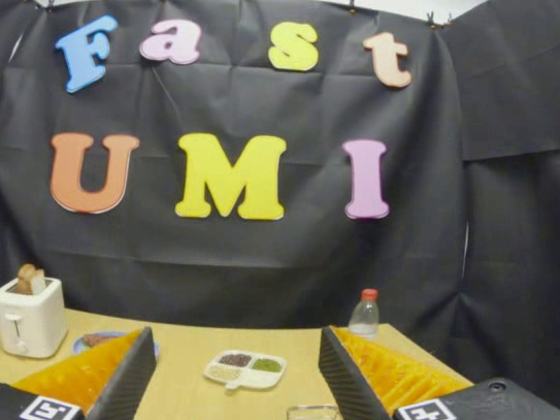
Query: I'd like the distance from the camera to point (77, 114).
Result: 0.995 metres
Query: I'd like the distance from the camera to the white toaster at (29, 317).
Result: 0.470 metres
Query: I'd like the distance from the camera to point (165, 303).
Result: 1.008 metres
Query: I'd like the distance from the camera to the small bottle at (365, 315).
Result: 0.639 metres
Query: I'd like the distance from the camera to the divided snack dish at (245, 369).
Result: 0.629 metres
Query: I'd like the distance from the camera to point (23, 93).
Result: 0.890 metres
